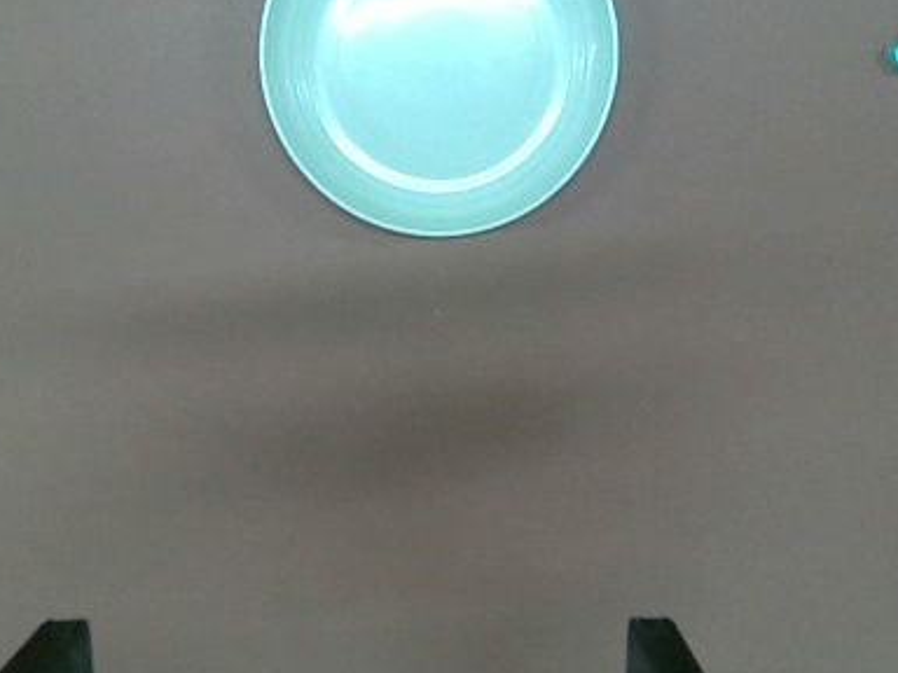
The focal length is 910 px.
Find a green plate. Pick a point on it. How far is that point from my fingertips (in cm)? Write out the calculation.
Where the fingertips would meet: pixel (362, 637), depth ≈ 16.4 cm
Green plate: pixel (438, 52), depth ≈ 51.6 cm
Forward = object depth - fingertip depth = 51.6 - 16.4 = 35.2 cm
Right of the fingertips ≈ 2.1 cm
Down from the fingertips ≈ -20.0 cm
Straight-line distance = sqrt(forward^2 + right^2 + down^2) = sqrt(35.2^2 + 2.1^2 + (-20.0)^2) = 40.5 cm
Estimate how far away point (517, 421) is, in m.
0.57
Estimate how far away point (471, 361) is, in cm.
56.0
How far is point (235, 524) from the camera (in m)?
0.58
